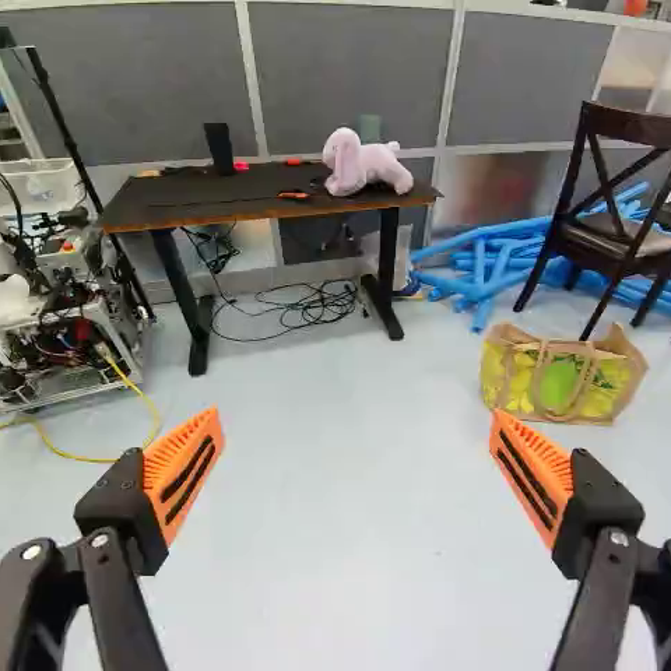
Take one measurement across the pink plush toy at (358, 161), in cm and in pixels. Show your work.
Real size ≈ 25.0 cm
Endpoints: (323, 163), (397, 159)
Size in the image = √((397 − 323)² + (163 − 159)²) = 74 px
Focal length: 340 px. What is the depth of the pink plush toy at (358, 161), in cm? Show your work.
Distance from the camera = focal length × real size ÷ size in the image = 340 × 25.0 ÷ 74 = 114.9 cm
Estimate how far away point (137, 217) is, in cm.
98.3
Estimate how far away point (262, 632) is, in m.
0.77
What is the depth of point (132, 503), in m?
0.11
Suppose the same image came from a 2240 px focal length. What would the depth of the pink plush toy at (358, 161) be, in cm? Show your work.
Distance from the camera = focal length × real size ÷ size in the image = 2240 × 25.0 ÷ 74 = 756.8 cm
